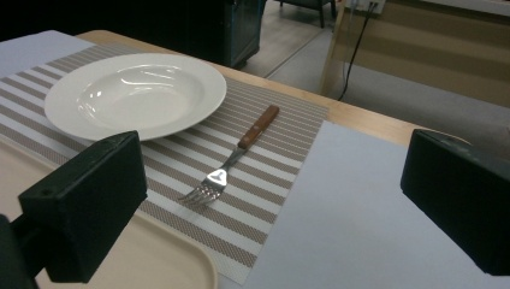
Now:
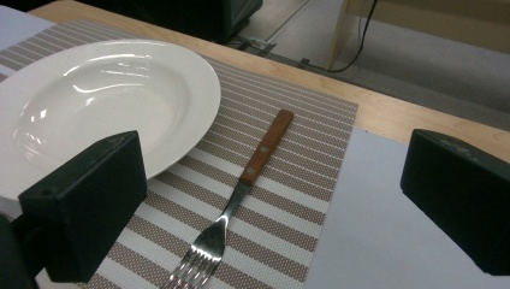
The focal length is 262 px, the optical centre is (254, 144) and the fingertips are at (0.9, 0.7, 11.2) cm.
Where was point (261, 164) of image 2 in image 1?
[253, 136]
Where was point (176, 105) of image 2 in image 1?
[192, 98]
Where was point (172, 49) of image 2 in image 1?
[193, 62]
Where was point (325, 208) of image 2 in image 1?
[299, 166]
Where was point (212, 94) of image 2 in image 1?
[219, 91]
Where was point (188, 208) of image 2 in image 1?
[199, 161]
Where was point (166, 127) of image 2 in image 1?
[184, 110]
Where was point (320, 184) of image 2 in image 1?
[297, 152]
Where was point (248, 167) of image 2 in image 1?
[244, 137]
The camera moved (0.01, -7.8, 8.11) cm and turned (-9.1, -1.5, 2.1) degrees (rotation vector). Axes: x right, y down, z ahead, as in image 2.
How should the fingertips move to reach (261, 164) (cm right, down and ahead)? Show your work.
Match in image 1: (253, 136)
Lens distortion: small
With the camera's turn undone = (253, 136) rotated by (9.1, 1.5, -2.1) degrees = (259, 94)
Parallax in y = 94 - 164 = -70 px
Pixels from centre = 94 - 144 = -50 px
Depth = (focal length * move down - pixels from centre * move ahead) / parallax = (262 * (-7.8) - (-50) * 8.11) / (-70) = (-2043.6 - (-405.5)) / (-70) = -1638.1 / (-70) = 23.4 cm
Right of the camera = (x - centre x) * depth / focal length = (261 - 254) * 23.4 / 262 = 0.6 cm
Down from the camera = (y - centre y) * depth / focal length = (164 - 144) * 23.4 / 262 = 1.8 cm
Offset = (right, down, depth) - fingertips = (0.6, 1.8, 23.4) - (0.9, 0.7, 11.2) = (-0.3, 1.1, 12.2) cm
Would closing now pinch that exact spot? no
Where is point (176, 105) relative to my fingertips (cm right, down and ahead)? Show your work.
Match in image 1: (192, 98)
Lens distortion: small
With the camera's turn undone = (192, 98) rotated by (9.1, 1.5, -2.1) degrees = (194, 56)
Parallax in y = 56 - 105 = -49 px
Pixels from centre = 56 - 144 = -88 px
Depth = (focal length * move down - pixels from centre * move ahead) / parallax = (262 * (-7.8) - (-88) * 8.11) / (-49) = (-2043.6 - (-713.68)) / (-49) = -1329.92 / (-49) = 27.1 cm
Right of the camera = (x - centre x) * depth / focal length = (176 - 254) * 27.1 / 262 = -8.1 cm
Down from the camera = (y - centre y) * depth / focal length = (105 - 144) * 27.1 / 262 = -4.0 cm
Offset = (right, down, depth) - fingertips = (-8.1, -4.0, 27.1) - (0.9, 0.7, 11.2) = (-9.0, -4.7, 15.9) cm
Would closing now pinch that exact spot? no
